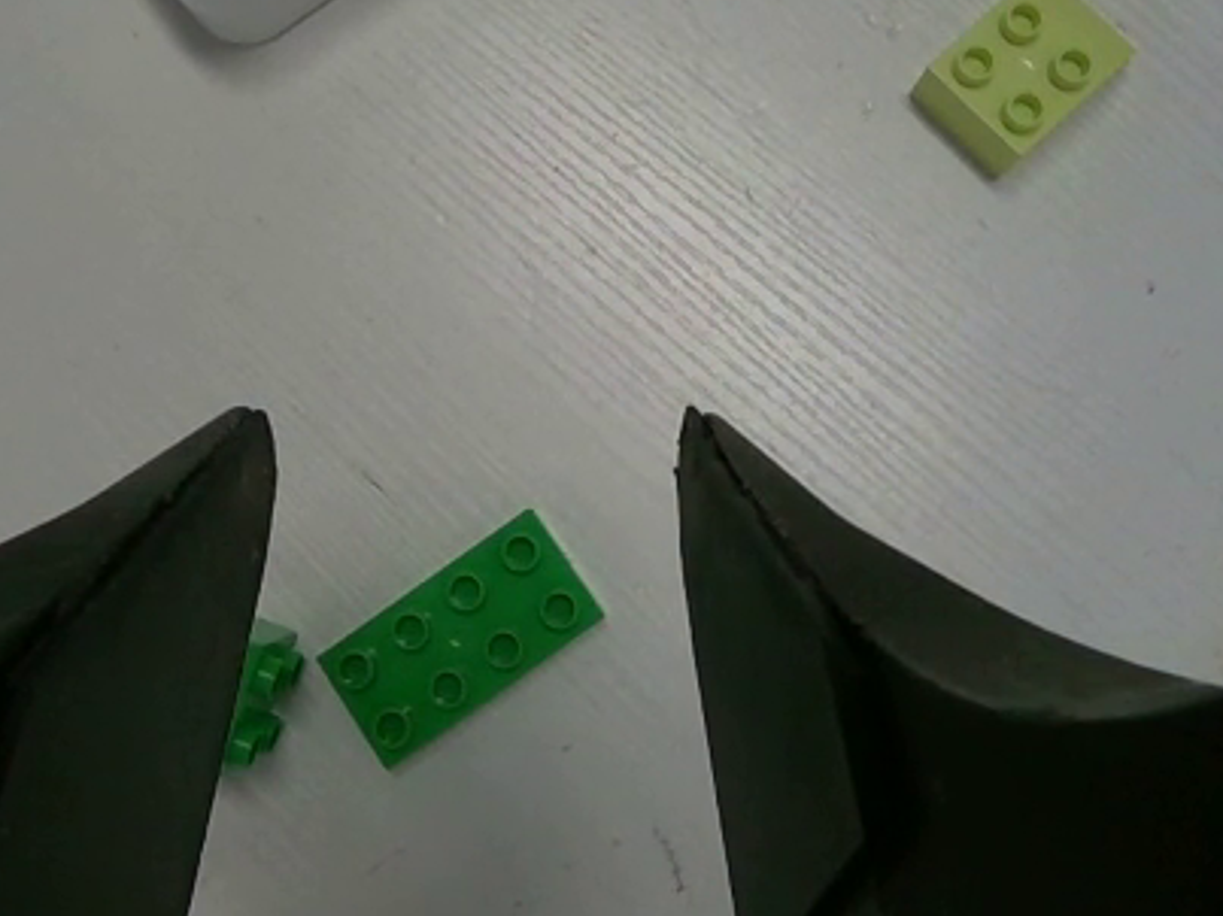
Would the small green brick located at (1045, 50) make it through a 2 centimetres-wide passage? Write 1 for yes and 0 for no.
0
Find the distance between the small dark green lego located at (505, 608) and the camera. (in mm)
That's 283 millimetres.
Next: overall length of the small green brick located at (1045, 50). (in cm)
4.5 centimetres, roughly.
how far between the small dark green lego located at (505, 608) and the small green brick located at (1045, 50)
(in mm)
187 millimetres
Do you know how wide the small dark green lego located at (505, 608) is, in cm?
Somewhere near 3.1 centimetres.
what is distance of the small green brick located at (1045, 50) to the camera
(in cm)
I'd estimate 28.6 centimetres.
